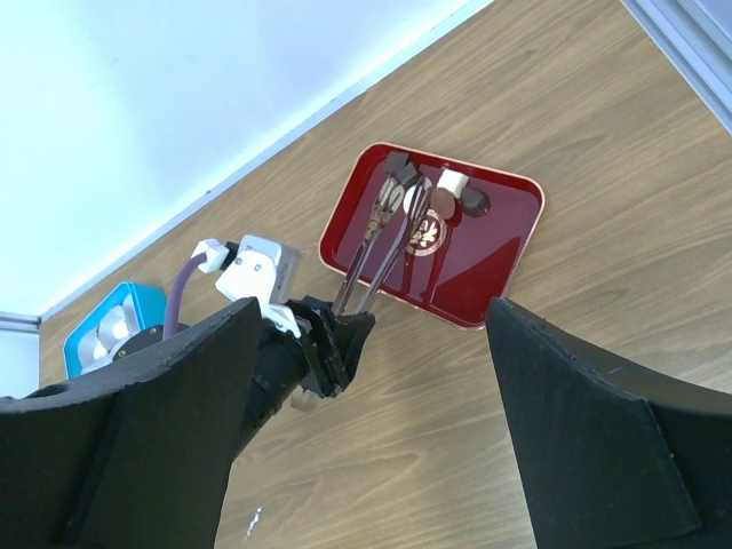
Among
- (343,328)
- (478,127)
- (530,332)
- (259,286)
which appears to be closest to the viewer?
(530,332)

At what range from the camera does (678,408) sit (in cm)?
6.1

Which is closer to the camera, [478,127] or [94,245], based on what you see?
[478,127]

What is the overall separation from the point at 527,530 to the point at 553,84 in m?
0.402

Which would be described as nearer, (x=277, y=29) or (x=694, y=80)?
(x=694, y=80)

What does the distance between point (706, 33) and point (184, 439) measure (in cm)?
49.2

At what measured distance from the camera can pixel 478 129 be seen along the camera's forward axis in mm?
467

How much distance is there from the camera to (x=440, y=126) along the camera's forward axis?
0.494 metres

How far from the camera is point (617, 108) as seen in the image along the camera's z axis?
397 mm

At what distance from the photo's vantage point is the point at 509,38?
0.475 meters

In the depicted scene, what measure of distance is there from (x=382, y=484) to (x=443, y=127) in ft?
1.227

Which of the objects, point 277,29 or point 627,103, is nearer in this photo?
point 627,103

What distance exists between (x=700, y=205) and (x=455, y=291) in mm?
207

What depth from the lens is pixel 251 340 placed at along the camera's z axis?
0.142 m

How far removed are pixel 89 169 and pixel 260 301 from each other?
0.425 m

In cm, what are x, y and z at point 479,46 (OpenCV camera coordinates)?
(12.0, -25.6, 49.2)

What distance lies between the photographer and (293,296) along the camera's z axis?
1.789 feet

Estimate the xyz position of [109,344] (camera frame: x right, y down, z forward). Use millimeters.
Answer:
(-364, 94, 616)

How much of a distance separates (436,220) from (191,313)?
1.292 ft

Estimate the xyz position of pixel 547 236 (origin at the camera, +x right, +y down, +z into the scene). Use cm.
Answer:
(15.7, -3.7, 39.8)

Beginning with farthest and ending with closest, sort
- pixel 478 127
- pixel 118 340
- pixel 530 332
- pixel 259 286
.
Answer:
pixel 118 340
pixel 478 127
pixel 259 286
pixel 530 332

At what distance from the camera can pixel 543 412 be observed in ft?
0.348

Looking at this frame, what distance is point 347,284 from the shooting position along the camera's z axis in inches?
18.03
